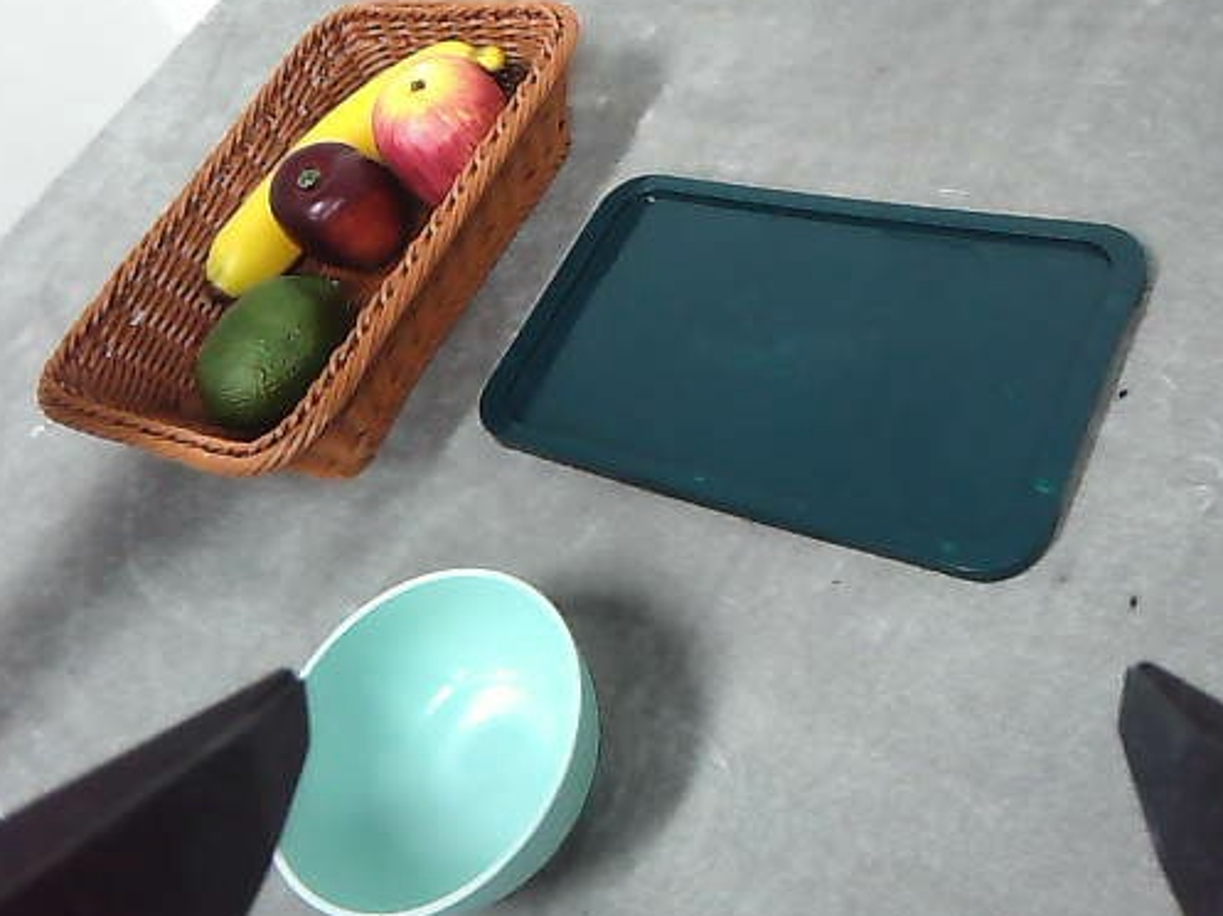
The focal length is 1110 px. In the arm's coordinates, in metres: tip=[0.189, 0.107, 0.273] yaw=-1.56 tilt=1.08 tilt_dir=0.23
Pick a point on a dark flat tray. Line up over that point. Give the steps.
Dark flat tray: pixel (830, 365)
Going straight down, the gripper lands: below the picture
Offset right in the picture ≈ -0.042 m
Offset up in the picture ≈ 0.257 m
Picture right, in the arm's axes = (cos(yaw), sin(yaw)) = (cos(-1.56), sin(-1.56)) = (0.011, -1.000)
Picture up, in the arm's axes = (-sin(yaw), cos(yaw)) = (1.000, 0.011)
Move = offset right × picture right + offset up × picture up = -0.042 × (0.011, -1.000) + 0.257 × (1.000, 0.011) = (0.257, 0.045) m
Goal = tip + move = (0.189, 0.107) + (0.257, 0.045) = (0.446, 0.152) m
Length of the move = √(0.257² + 0.045²) = 0.261 m
Lined up before the move (within 0.02 m)? 0.261 ≥ 0.02, so no
